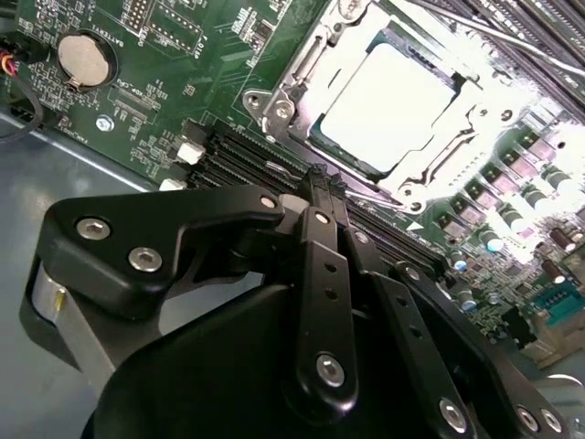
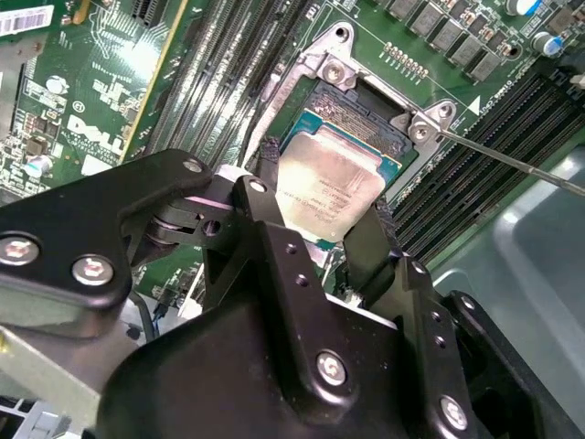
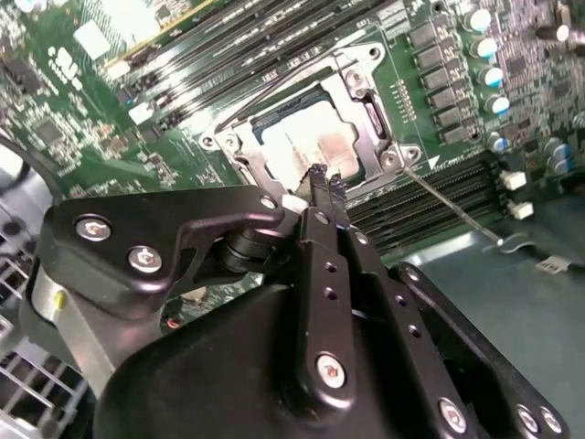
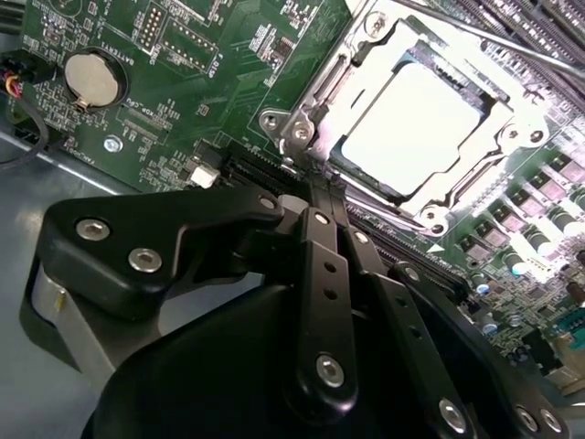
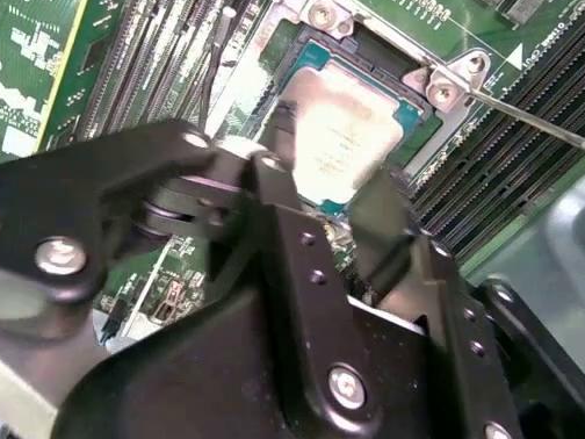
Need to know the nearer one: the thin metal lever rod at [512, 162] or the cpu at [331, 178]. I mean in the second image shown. thin metal lever rod
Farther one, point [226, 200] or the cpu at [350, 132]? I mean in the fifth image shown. cpu at [350, 132]
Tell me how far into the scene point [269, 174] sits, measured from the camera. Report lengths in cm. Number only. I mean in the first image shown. 17.3
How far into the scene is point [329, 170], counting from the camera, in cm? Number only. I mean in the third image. 19.0
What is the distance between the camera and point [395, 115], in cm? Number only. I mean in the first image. 15.0
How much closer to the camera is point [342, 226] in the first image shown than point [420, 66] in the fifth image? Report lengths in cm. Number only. 2.0
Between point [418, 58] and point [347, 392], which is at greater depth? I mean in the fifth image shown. point [418, 58]
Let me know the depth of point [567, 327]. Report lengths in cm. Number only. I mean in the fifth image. 15.2
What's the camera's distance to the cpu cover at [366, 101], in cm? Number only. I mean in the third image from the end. 17.8
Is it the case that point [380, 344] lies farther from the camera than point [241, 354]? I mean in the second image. yes
